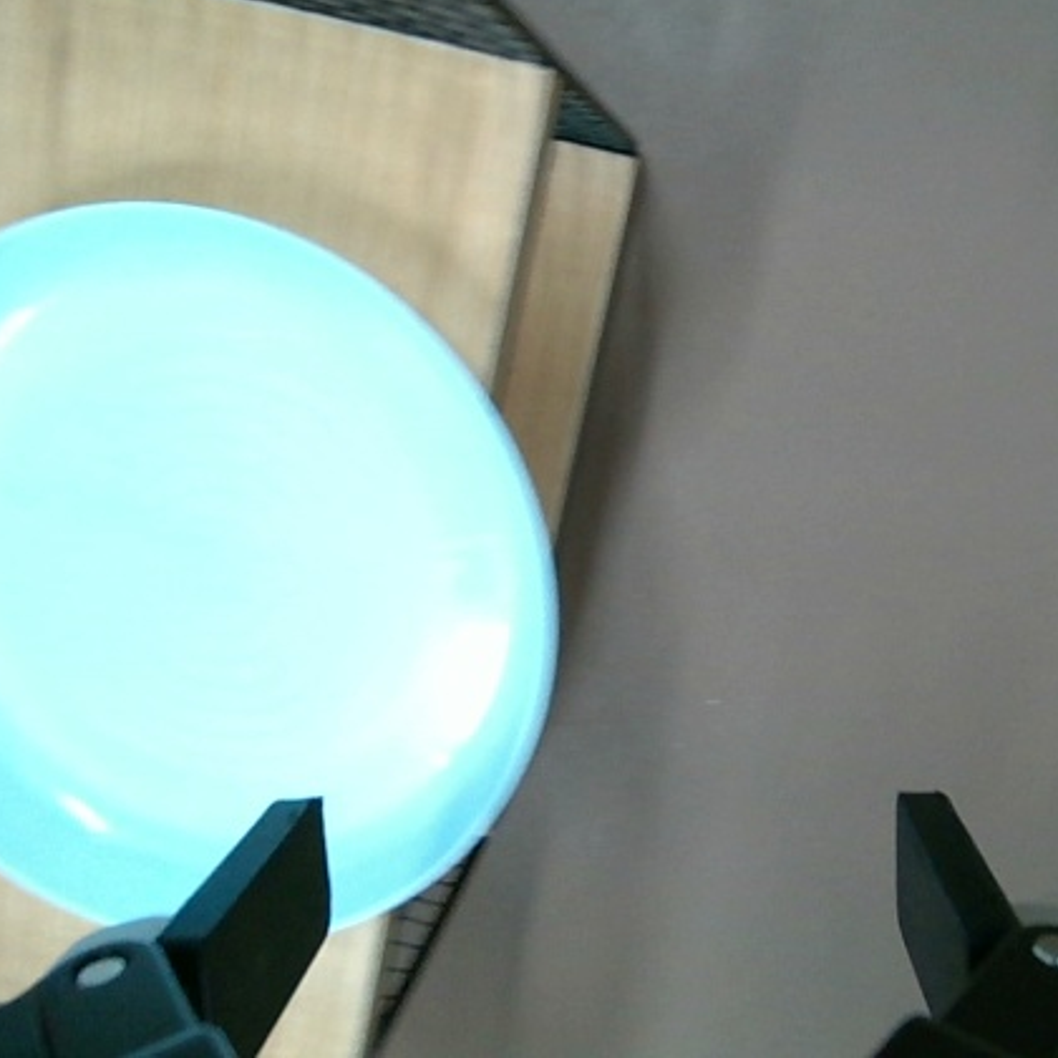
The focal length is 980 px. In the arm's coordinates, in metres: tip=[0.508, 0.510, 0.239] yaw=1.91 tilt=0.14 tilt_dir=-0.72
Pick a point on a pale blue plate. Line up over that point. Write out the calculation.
Pale blue plate: pixel (207, 555)
Spot straight below the gripper: (715, 497)
Error right in the picture ≈ -0.114 m
Error up in the picture ≈ 0.021 m, ignoring height (the point only appears below the landing spot because of the viewpoint)
Picture right, in the arm's axes = (cos(yaw), sin(yaw)) = (cos(1.91), sin(1.91)) = (-0.333, 0.943)
Picture up, in the arm's axes = (-sin(yaw), cos(yaw)) = (-0.943, -0.333)
Move = error right × picture right + error up × picture up = -0.114 × (-0.333, 0.943) + 0.021 × (-0.943, -0.333) = (0.018, -0.114) m
Goal = tip + move = (0.508, 0.510) + (0.018, -0.114) = (0.526, 0.396) m
Distance to move = √(0.018² + (-0.114)²) = 0.115 m
Already lined up (within 0.02 m)? 0.115 ≥ 0.02, so no
